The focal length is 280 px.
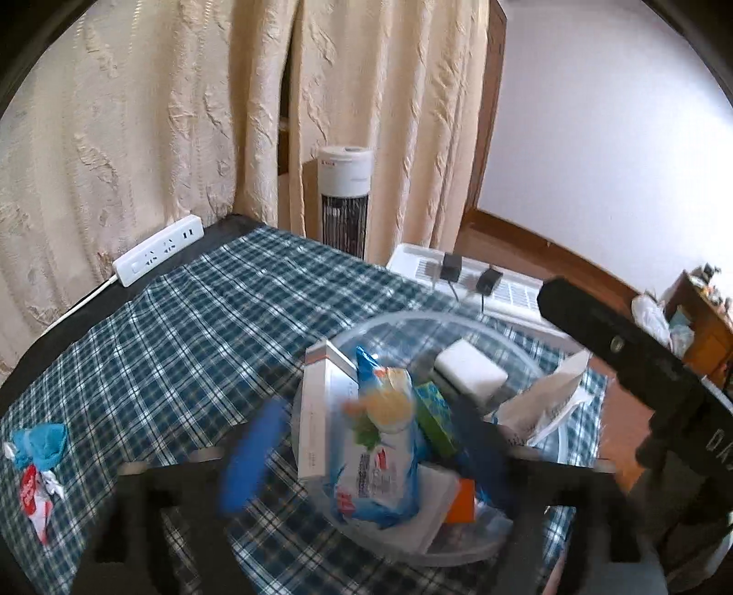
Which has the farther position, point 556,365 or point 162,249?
point 162,249

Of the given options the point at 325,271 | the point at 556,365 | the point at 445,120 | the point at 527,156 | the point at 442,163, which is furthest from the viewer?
the point at 527,156

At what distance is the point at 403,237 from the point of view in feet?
3.413

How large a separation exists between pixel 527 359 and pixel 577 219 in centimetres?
247.8

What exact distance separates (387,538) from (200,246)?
1.636 feet

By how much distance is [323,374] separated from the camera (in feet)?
0.616

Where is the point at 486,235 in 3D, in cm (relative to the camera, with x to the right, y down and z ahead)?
(107.6, -78.8, 234.6)

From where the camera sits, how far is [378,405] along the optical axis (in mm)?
168

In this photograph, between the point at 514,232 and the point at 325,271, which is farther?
the point at 514,232

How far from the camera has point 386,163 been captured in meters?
0.758

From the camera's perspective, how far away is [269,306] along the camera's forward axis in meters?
0.317

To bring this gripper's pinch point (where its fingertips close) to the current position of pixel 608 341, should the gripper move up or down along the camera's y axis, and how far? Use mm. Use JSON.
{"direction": "up", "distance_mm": 28}

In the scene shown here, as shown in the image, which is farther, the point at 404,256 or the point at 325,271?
the point at 404,256

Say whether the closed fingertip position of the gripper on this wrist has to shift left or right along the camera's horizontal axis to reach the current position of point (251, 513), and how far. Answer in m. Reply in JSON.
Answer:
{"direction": "left", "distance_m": 0.086}

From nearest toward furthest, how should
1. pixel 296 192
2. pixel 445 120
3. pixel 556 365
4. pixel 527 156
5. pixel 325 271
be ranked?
pixel 556 365 → pixel 325 271 → pixel 296 192 → pixel 445 120 → pixel 527 156

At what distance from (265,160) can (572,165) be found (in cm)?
240.4

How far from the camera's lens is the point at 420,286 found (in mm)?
366

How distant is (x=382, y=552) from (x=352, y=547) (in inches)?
1.46

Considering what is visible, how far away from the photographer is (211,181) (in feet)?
1.386

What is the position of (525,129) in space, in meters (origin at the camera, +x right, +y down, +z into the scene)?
(1.278, -1.576, 1.651)

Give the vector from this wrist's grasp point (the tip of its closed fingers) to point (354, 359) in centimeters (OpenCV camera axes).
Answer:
(-1.3, -0.1, 11.7)

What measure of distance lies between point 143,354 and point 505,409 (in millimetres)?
371

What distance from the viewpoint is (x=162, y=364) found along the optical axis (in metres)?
0.245

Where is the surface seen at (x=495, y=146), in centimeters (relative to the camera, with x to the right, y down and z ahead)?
(106.8, -149.2, 188.5)

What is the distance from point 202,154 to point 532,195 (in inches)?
97.59

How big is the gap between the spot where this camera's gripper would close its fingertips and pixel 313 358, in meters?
0.082

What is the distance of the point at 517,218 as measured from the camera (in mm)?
2185
